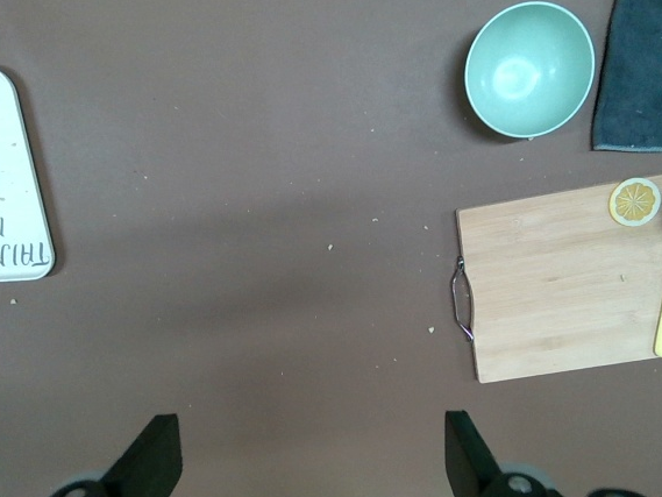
The range from the camera to the spot at 240,324 is 61 centimeters.
The distance between the lens and the spot at 353,59 is 52 centimeters.
The vector from the spot at 353,59 to the spot at 455,229 has a length of 24 centimeters.
In camera coordinates, the spot at 147,207 has a depth of 58 centimeters.
The spot at 586,148 and the spot at 427,123 are 19 centimeters apart.
